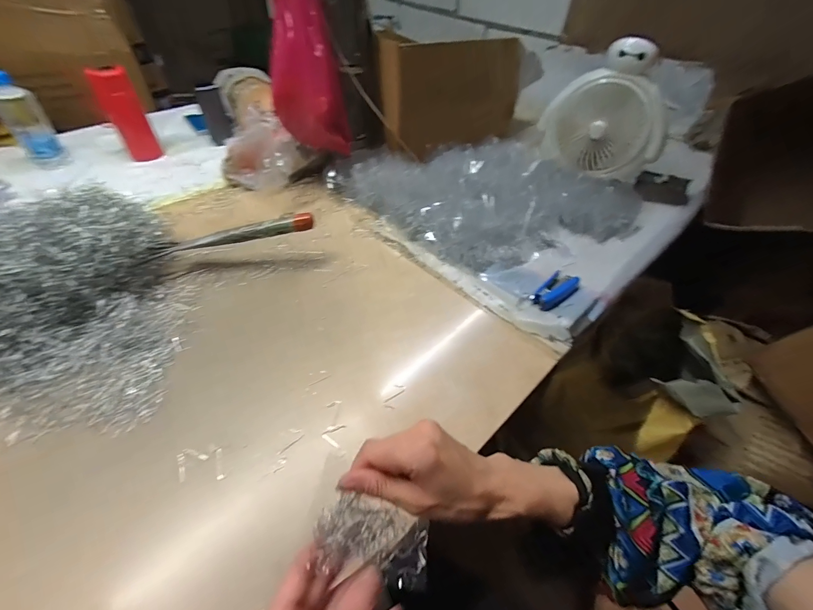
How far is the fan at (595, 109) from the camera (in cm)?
76.7
